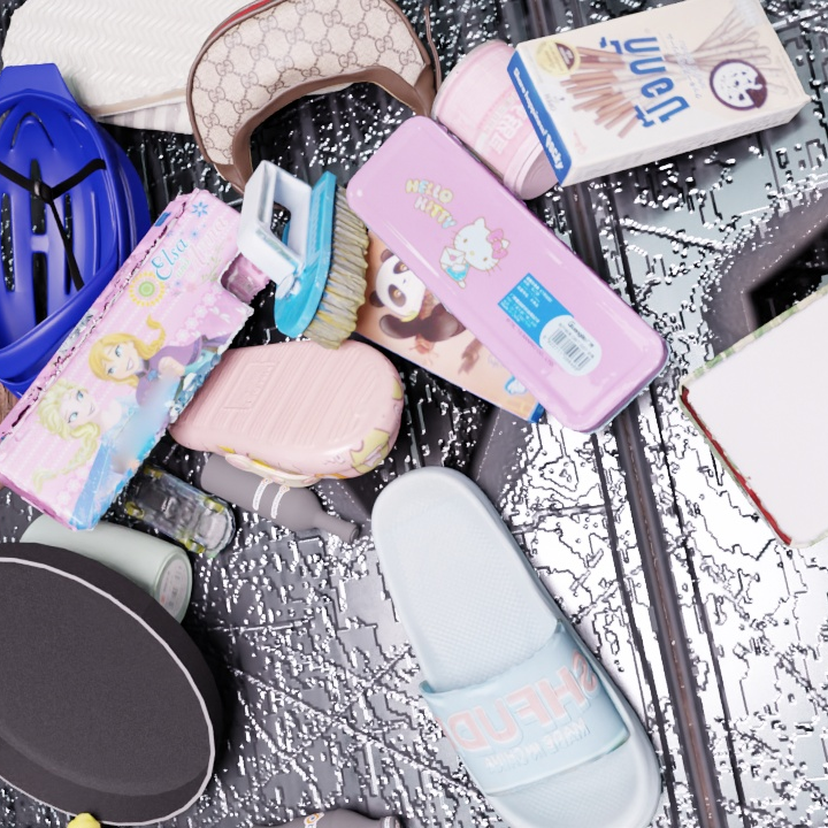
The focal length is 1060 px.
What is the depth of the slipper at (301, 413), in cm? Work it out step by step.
Edge pixels: (169, 428), (400, 424)
Actual span across the line of sight ~ 15.0 cm
Span in the image = sqrt((400 - 169)**2 + (428 - 424)**2) = 231 px
Distance from the camera = focal length * actual span / span in the image = 1060 * 15.0 / 231 = 68.8 cm
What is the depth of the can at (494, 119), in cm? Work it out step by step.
Edge pixels: (477, 46), (529, 199)
Actual span across the line of sight ~ 9.9 cm
Span in the image = sqrt((529 - 477)**2 + (199 - 46)**2) = 162 px
Distance from the camera = focal length * actual span / span in the image = 1060 * 9.9 / 162 = 64.8 cm
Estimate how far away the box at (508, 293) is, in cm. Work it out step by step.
Edge pixels: (378, 149), (631, 402)
Actual span across the line of sight ~ 20.9 cm
Span in the image = sqrt((631 - 378)**2 + (402 - 149)**2) = 358 px
Distance from the camera = focal length * actual span / span in the image = 1060 * 20.9 / 358 = 61.9 cm
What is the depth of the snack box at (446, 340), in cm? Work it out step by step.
Edge pixels: (367, 247), (539, 420)
Actual span across the line of sight ~ 15.4 cm
Span in the image = sqrt((539 - 367)**2 + (420 - 247)**2) = 244 px
Distance from the camera = focal length * actual span / span in the image = 1060 * 15.4 / 244 = 66.9 cm
